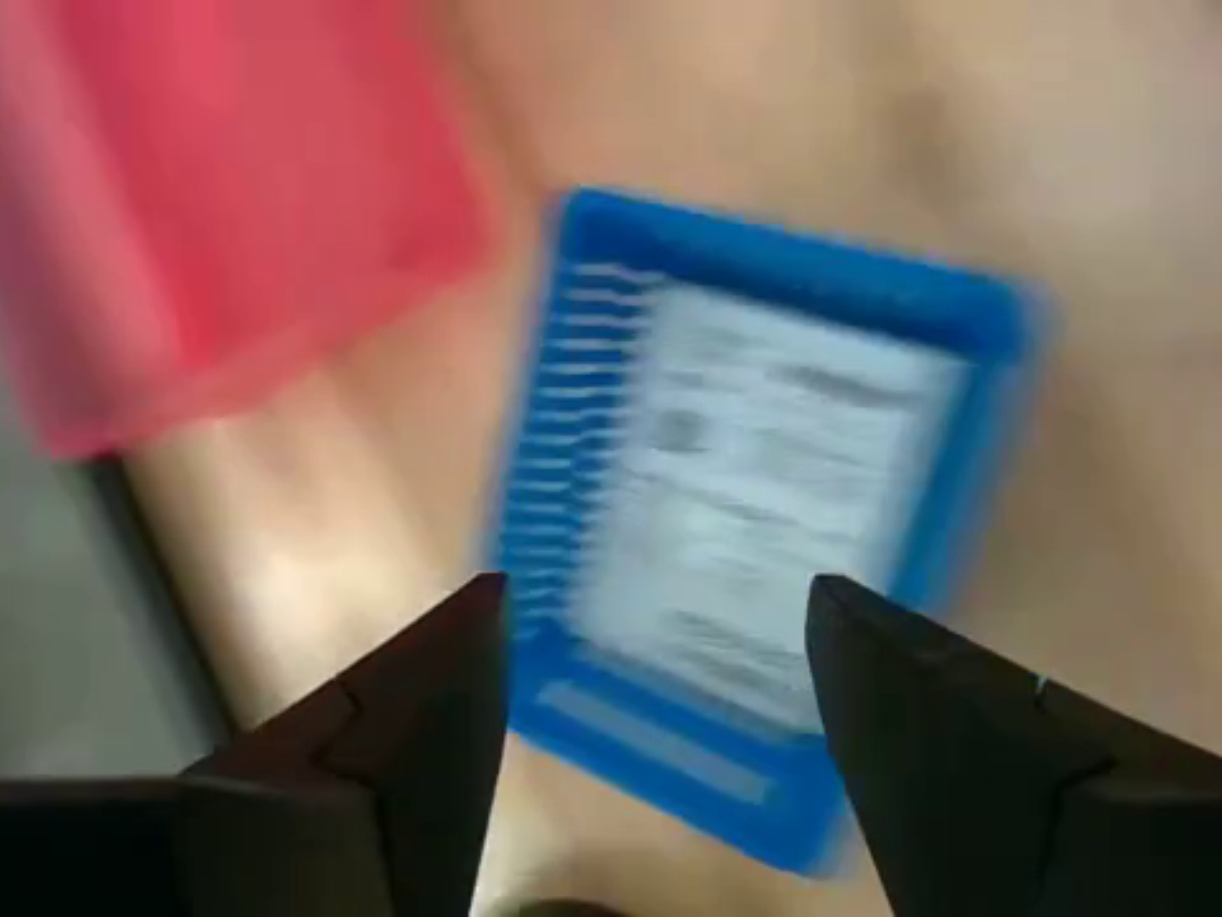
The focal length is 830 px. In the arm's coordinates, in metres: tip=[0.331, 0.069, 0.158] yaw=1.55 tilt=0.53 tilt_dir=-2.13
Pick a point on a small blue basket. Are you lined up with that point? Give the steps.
Small blue basket: pixel (747, 520)
Spot straight below the gripper: (831, 506)
Offset right in the picture ≈ -0.022 m
Offset up in the picture ≈ -0.004 m
Picture right, in the arm's axes = (cos(yaw), sin(yaw)) = (cos(1.55), sin(1.55)) = (0.021, 1.000)
Picture up, in the arm's axes = (-sin(yaw), cos(yaw)) = (-1.000, 0.021)
Move = offset right × picture right + offset up × picture up = -0.022 × (0.021, 1.000) + (-0.004) × (-1.000, 0.021) = (0.004, -0.022) m
Target = tip + move = (0.331, 0.069) + (0.004, -0.022) = (0.335, 0.047) m
Distance to move = √(0.004² + (-0.022)²) = 0.022 m
Lined up (within 0.02 m)? 0.022 ≥ 0.02, so no
